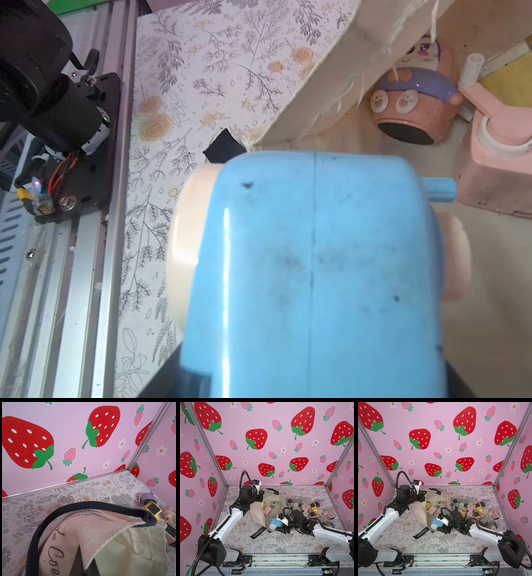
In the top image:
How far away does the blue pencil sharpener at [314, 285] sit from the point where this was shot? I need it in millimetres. It's about 60 millimetres away.
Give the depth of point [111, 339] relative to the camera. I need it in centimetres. Its depth is about 25.9 centimetres.
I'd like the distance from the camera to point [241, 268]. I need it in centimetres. About 6.4 centimetres.
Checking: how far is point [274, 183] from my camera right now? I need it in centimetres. 7.2 centimetres, roughly.
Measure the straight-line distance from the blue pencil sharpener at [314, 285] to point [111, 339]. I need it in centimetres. Just about 25.4 centimetres.
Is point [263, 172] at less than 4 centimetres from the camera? Nope
